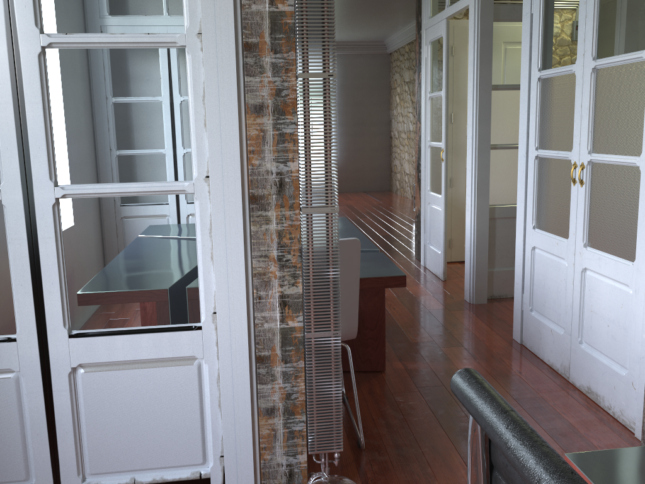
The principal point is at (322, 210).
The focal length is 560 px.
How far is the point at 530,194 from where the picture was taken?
127 inches

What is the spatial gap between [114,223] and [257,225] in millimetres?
430

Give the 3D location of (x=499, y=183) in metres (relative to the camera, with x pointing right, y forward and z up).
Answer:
(1.33, 4.19, 0.21)

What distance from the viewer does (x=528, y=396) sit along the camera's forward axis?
2751mm

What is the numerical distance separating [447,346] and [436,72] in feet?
8.13

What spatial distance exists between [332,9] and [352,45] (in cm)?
987

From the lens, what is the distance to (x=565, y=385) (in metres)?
2.86

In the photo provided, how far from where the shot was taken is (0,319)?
66.3 inches

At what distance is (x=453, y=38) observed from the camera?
514 cm

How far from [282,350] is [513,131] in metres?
3.02

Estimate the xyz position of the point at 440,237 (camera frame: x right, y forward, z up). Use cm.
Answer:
(103, 487, -24)

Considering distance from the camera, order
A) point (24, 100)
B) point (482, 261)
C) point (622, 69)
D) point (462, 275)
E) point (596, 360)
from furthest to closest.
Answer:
point (462, 275) → point (482, 261) → point (596, 360) → point (622, 69) → point (24, 100)

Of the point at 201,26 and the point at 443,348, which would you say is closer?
the point at 201,26

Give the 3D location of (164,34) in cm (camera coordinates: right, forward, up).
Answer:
(-46, 162, 51)

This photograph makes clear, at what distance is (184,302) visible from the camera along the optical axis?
68.7 inches

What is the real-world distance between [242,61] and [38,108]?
0.60m

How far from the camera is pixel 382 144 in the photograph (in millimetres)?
11542

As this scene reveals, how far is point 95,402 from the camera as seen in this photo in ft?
5.75

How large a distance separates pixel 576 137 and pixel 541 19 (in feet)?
2.44

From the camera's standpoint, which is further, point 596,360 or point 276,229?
point 596,360

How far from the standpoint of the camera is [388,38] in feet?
35.0

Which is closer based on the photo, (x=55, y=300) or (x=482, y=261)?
(x=55, y=300)

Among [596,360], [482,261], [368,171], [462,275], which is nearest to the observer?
[596,360]
